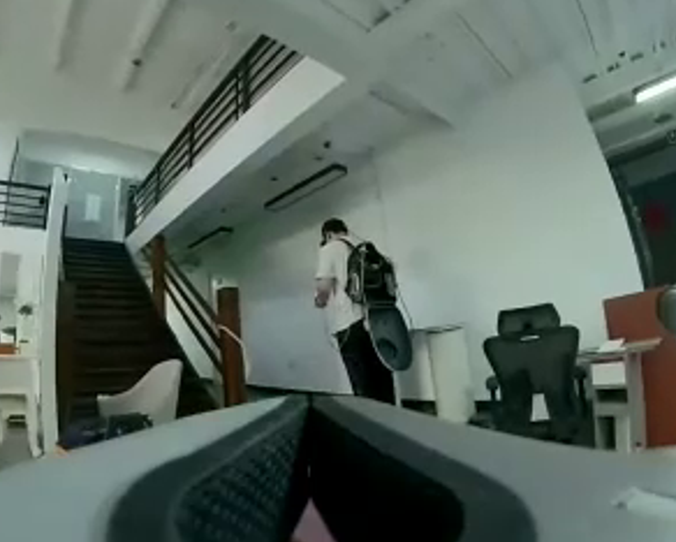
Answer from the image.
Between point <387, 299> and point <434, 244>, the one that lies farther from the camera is point <434, 244>.
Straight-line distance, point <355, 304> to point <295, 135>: 1.36 m.
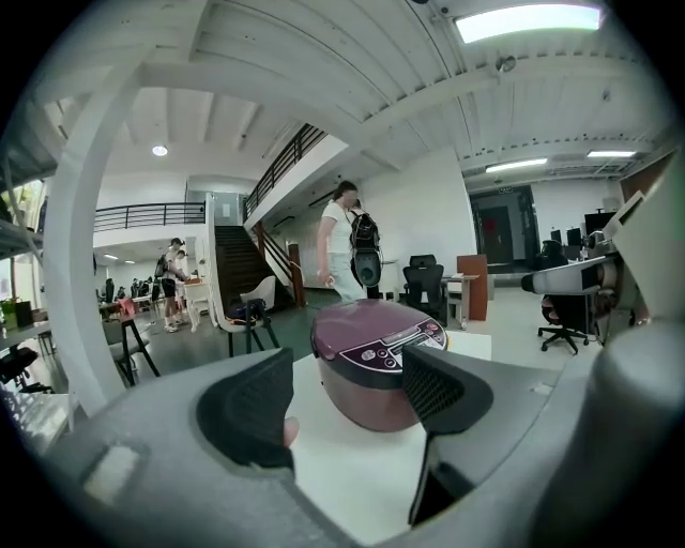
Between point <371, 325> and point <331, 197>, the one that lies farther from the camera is point <331, 197>.
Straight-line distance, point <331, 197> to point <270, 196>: 1.56 m.
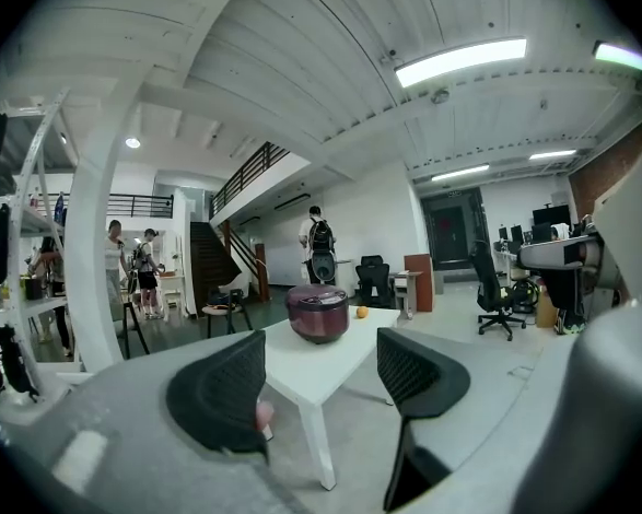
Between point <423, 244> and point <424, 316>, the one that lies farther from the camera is point <423, 244>.
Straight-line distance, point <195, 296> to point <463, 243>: 6.98 m.
